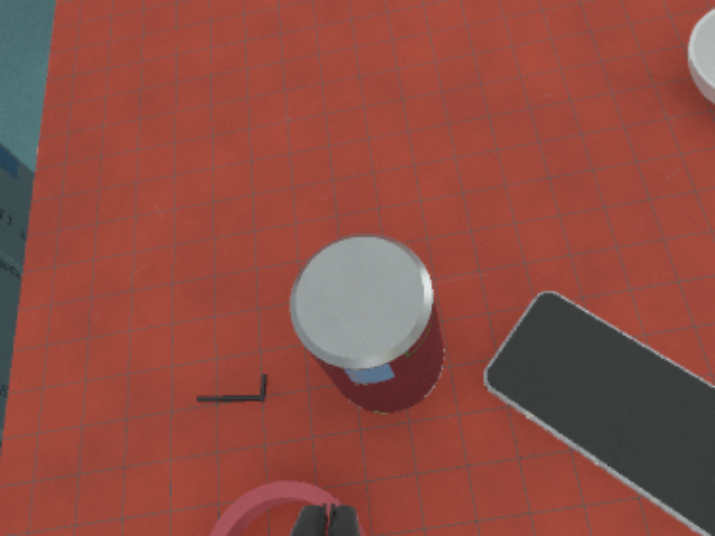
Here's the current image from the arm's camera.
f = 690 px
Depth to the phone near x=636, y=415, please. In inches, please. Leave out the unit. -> 15.8
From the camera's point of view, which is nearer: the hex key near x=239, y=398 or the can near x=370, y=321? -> can
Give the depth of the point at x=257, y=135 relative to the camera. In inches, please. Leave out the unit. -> 21.3
